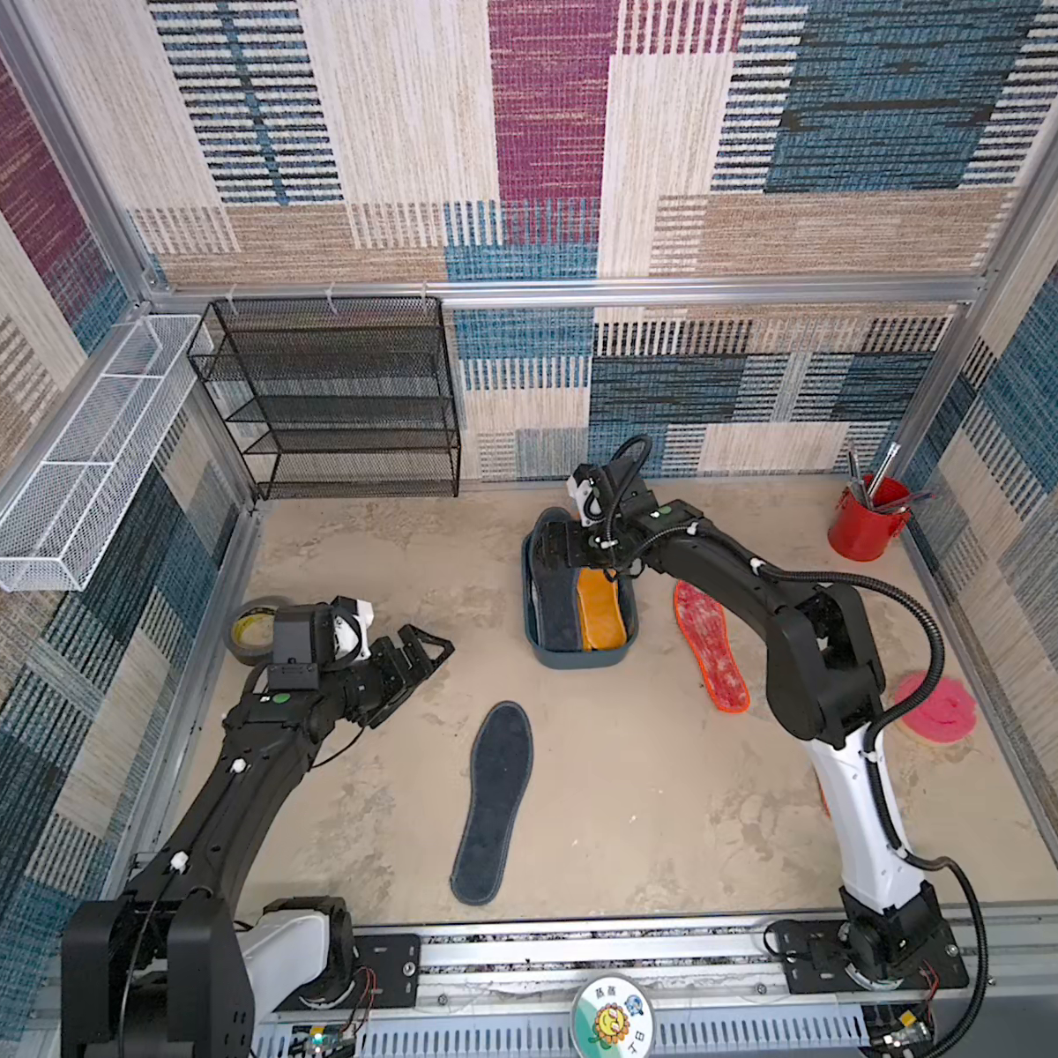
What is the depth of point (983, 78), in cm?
77.4
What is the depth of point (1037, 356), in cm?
89.0
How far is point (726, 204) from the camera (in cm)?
88.2
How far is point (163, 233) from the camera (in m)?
0.894
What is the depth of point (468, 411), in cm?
114.9
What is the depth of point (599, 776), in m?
0.898
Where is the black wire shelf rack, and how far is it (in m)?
(318, 391), 1.105 m
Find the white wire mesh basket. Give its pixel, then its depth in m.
(63, 521), 0.730 m
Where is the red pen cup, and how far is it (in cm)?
(866, 518), 105.0 cm
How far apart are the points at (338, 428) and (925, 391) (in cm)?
98.2
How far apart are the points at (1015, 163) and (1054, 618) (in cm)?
58.7
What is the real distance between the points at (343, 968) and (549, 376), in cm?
85.4
